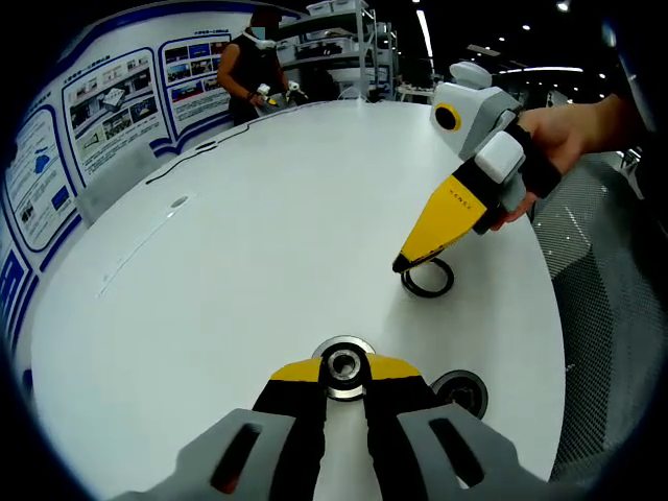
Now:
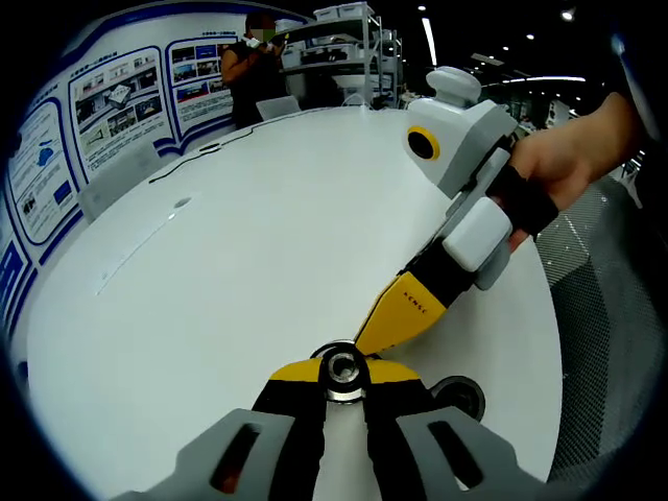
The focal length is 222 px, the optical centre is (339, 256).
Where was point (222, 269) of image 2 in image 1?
[221, 268]
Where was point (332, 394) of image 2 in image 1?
[333, 391]
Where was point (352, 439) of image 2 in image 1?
[354, 437]
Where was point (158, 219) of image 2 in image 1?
[156, 220]
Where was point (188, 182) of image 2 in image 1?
[185, 181]
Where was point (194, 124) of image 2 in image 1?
[190, 123]
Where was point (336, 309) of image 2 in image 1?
[336, 305]
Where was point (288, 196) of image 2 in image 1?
[285, 192]
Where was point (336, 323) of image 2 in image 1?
[336, 318]
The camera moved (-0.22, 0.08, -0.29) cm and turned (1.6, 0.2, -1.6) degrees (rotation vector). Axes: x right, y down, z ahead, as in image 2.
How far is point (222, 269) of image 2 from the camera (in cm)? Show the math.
Same point in image 1: (221, 268)
Lens distortion: too large to triangulate
Depth ≈ 21.2 cm
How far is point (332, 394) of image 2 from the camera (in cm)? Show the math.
Same point in image 1: (333, 391)
Lens distortion: too large to triangulate
Depth ≈ 11.0 cm
